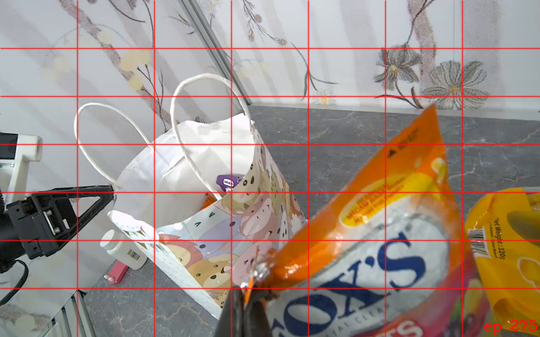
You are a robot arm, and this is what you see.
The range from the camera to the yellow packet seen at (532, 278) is 29 cm.
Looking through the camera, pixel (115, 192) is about 34 cm away.
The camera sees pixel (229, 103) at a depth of 90 cm.
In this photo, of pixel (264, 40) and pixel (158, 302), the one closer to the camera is pixel (158, 302).
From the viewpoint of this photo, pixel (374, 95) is 63 cm away.
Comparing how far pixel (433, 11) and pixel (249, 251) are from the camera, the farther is pixel (433, 11).
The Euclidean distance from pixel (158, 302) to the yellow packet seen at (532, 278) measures 56 cm.
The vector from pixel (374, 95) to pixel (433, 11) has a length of 20 cm.
